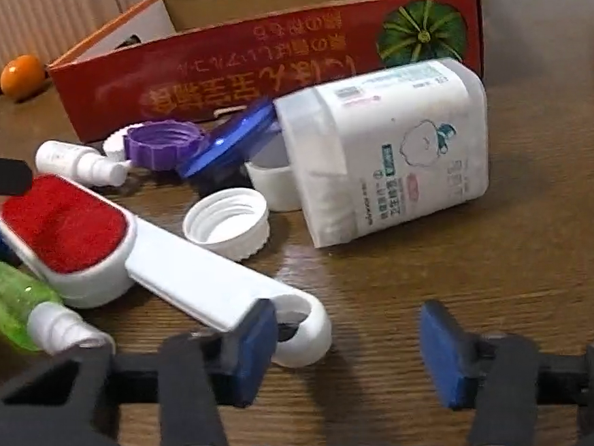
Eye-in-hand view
When passing the white jar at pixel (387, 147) over to the green bottle at pixel (9, 297), does the object travel leftward in the photo?
yes

Trimming a strip off just one side edge, which side, right or left, would you crop to cut out the green bottle at pixel (9, 297) but keep the white jar?
left

If the camera swivels sideways, in which direction, left or right, is the red cardboard box at pixel (194, 52) lost before it is ever centred?
right

